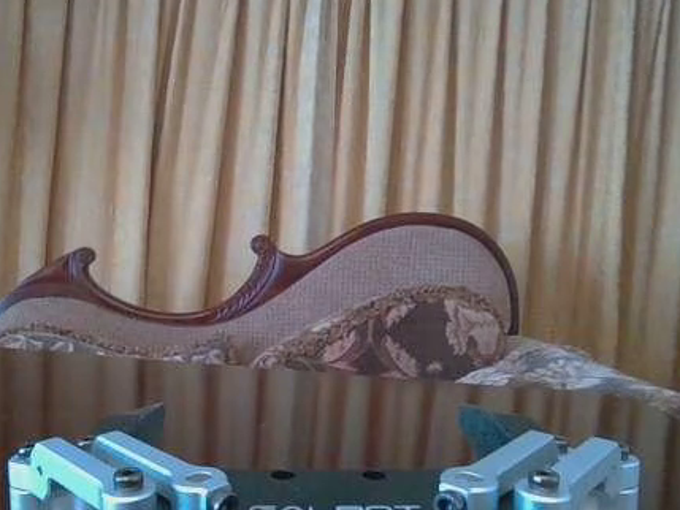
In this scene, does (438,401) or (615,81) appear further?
(615,81)

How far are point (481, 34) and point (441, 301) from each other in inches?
52.48

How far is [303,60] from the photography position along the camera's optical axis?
2430 mm

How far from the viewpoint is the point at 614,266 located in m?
2.523

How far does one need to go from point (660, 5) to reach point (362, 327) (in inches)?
75.67

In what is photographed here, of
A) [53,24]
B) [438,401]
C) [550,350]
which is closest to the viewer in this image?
[438,401]

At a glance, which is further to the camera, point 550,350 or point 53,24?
point 53,24

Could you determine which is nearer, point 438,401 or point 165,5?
point 438,401

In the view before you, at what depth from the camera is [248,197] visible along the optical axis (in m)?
2.432

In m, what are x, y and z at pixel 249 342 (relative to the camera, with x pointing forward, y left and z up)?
(1.832, 0.271, -0.263)

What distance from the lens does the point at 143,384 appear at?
0.622 metres

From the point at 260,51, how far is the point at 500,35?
0.949 metres

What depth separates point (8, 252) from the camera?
2.376m

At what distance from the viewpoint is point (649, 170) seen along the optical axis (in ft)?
8.571

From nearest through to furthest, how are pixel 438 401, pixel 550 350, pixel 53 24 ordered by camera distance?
pixel 438 401 → pixel 550 350 → pixel 53 24

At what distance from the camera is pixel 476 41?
2534 mm

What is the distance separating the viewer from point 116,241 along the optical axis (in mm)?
2405

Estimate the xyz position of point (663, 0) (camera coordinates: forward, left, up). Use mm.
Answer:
(2600, -1275, 1009)

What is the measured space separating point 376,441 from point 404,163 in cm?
208.9

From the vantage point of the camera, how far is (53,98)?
93.32 inches

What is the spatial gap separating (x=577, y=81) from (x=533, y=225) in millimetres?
600

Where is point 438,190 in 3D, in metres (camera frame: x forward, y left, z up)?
(2.540, -0.388, 0.256)

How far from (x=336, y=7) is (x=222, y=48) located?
47.5 centimetres
